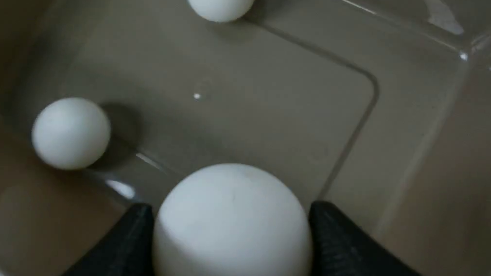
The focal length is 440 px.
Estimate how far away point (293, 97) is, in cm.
23.4
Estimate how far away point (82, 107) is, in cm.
22.9
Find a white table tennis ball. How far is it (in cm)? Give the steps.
Location: (231, 241)
Edges: (155, 225), (308, 225)
Size in the image = 308 - 155 = 153 px
Real size: about 3.6 cm
Depth = focal length * real size / size in the image = 440 * 3.6 / 153 = 10.4 cm
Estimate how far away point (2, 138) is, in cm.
26.1
